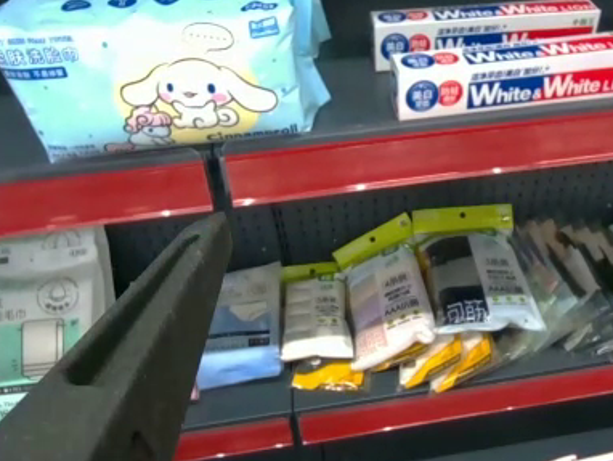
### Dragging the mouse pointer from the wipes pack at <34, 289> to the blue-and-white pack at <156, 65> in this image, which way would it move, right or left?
Right.

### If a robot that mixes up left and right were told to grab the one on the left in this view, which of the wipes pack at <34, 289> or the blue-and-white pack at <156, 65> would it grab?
The blue-and-white pack.

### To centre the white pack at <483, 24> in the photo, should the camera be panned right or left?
Right.

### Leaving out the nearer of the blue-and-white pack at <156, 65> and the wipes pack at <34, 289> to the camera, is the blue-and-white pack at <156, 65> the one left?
No.

